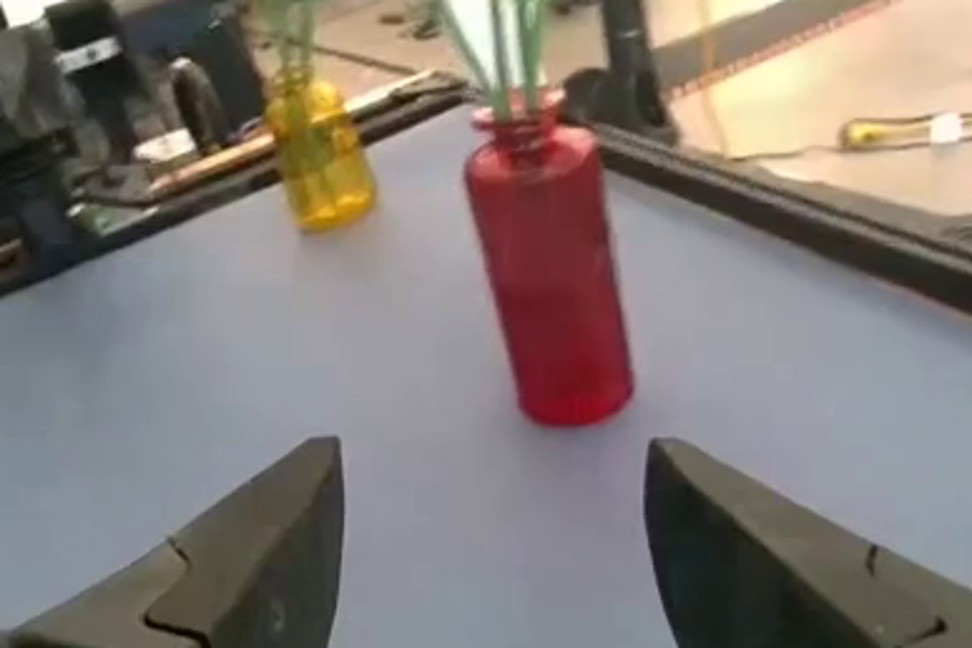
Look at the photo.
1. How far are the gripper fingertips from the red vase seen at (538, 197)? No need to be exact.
roughly 20 cm
